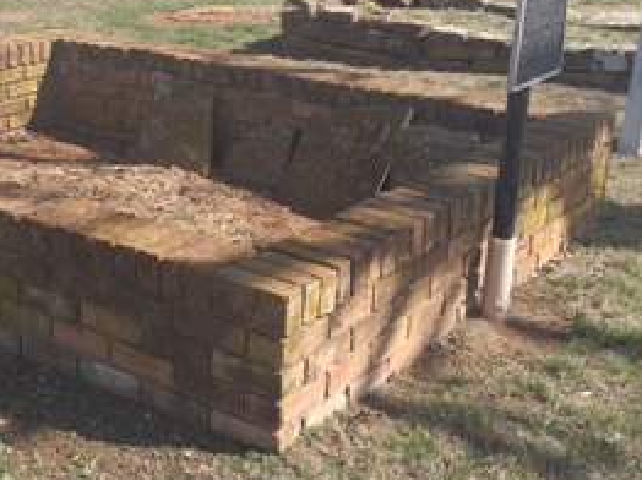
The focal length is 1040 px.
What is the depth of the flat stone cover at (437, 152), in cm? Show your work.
Edges: (386, 182), (480, 140)
Actual size ~ 45.0 cm
Size in the image = sqrt((480 - 386)**2 + (182 - 140)**2) = 103 px
Depth = focal length * actual size / size in the image = 1040 * 45.0 / 103 = 454.4 cm
